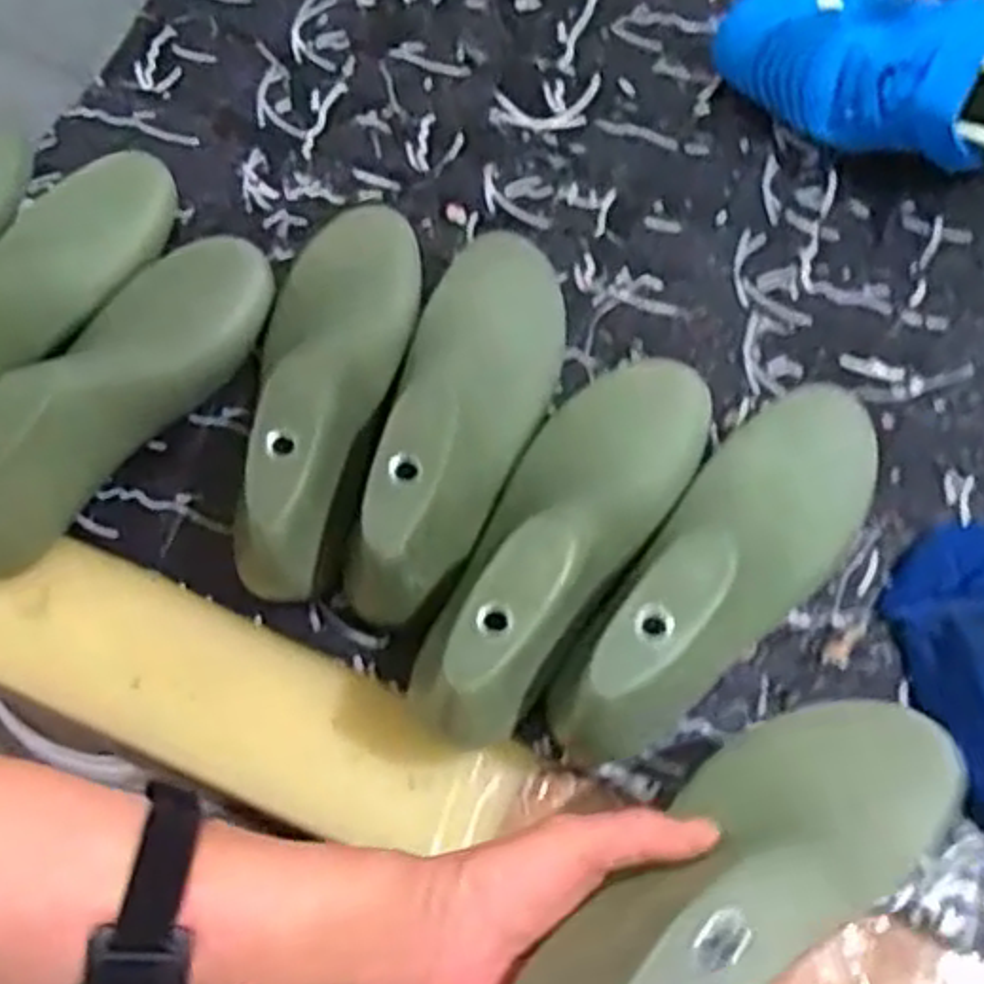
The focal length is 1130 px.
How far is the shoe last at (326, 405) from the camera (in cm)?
59.1
